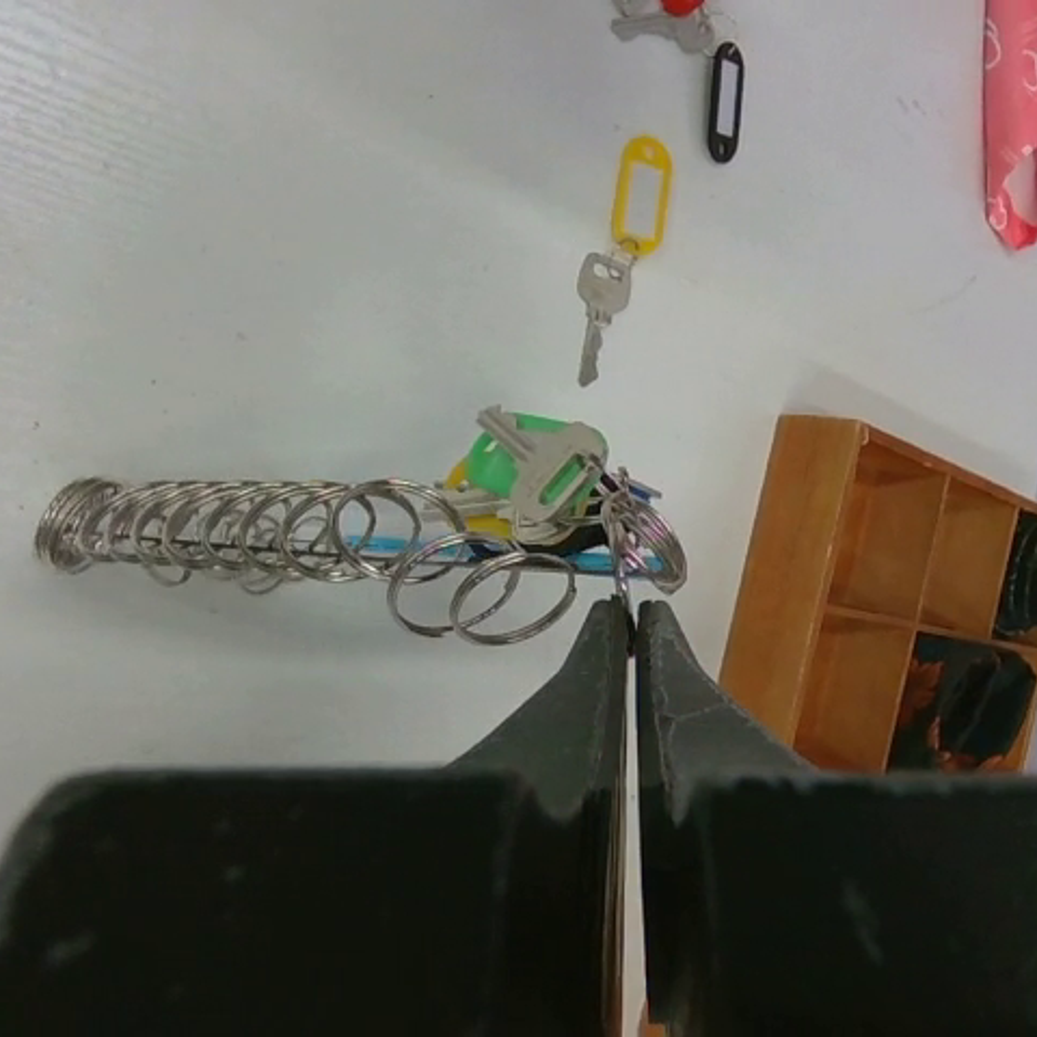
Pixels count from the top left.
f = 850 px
Q1. Along whichever side is longest, how long is the yellow-tagged key near (642, 173)?
A1. Probably 5.0 cm.

